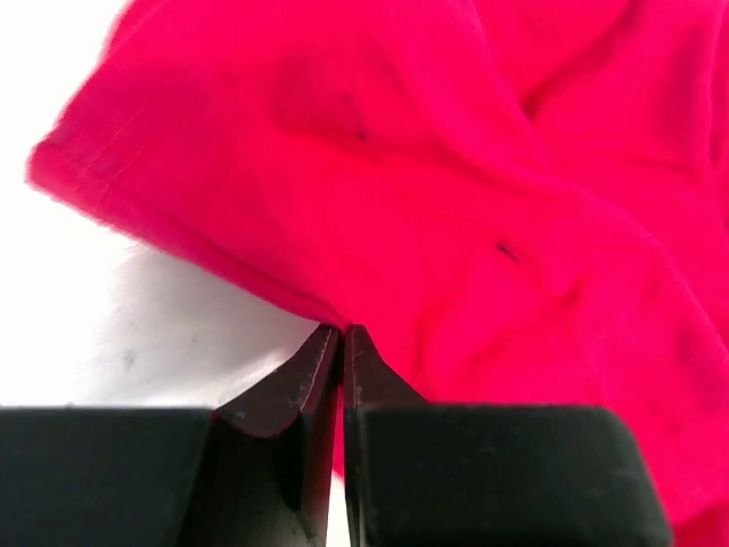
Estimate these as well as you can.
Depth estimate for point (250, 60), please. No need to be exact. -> It's 14 cm away.
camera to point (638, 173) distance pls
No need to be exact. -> Somewhere near 18 cm.
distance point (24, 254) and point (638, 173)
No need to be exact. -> My estimate is 23 cm.
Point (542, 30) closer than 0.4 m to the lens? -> yep
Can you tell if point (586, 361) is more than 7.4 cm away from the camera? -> yep
